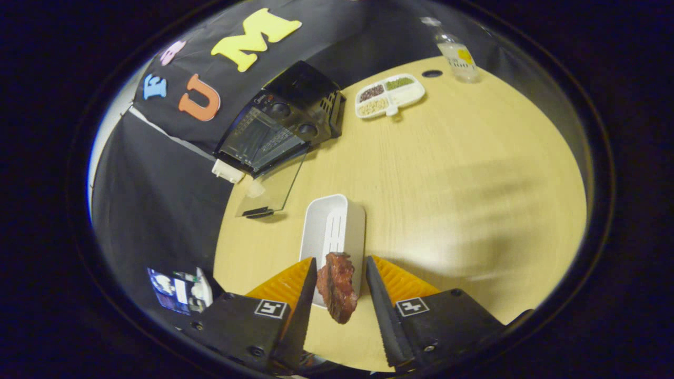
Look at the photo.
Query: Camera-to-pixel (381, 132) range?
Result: approximately 0.286 meters
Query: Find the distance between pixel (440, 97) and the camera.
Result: approximately 0.231 meters
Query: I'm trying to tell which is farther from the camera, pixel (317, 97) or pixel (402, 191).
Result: pixel (317, 97)
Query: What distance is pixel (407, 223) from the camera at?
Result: approximately 0.182 meters
